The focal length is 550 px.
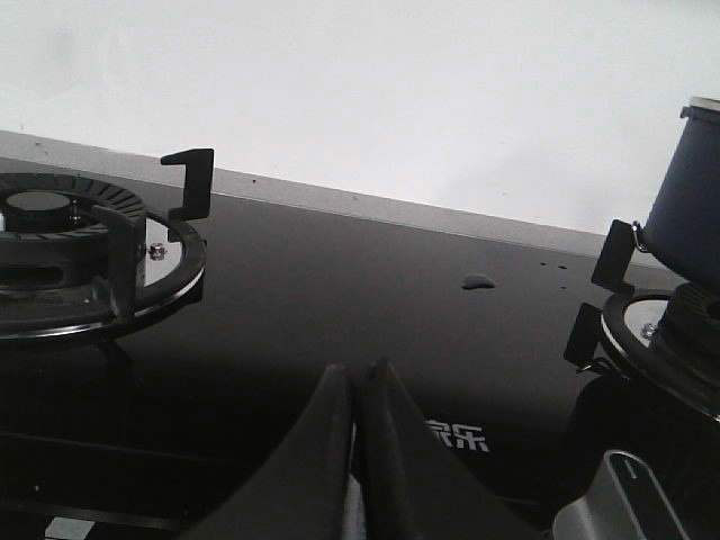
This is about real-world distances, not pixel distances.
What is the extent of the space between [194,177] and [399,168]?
0.25m

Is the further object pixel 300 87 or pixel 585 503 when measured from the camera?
pixel 300 87

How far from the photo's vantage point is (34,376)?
0.23 m

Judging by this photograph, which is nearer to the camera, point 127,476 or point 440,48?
point 127,476

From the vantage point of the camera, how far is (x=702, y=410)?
0.29 m

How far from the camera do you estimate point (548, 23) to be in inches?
20.48

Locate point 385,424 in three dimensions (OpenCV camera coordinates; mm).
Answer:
(4, 25, 80)

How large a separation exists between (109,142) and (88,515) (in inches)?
17.82

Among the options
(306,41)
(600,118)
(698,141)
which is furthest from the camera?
(600,118)

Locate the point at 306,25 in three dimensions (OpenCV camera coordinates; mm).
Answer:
(-50, -205, 514)

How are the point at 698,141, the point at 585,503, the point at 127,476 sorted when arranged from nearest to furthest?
the point at 127,476 < the point at 585,503 < the point at 698,141

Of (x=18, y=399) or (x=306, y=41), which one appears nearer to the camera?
(x=18, y=399)

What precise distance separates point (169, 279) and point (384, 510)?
266 millimetres

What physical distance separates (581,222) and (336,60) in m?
0.31

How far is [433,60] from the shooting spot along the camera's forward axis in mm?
530

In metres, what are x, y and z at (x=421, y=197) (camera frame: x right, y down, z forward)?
(0.064, -0.053, 0.584)

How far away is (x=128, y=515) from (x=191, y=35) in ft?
1.47

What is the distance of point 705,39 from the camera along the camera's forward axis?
1.739 ft

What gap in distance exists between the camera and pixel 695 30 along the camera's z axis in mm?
527

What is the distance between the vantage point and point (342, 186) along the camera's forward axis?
0.58 metres

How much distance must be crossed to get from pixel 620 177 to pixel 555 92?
0.383 feet

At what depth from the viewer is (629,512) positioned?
0.21 m

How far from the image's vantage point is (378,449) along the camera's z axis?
0.255ft
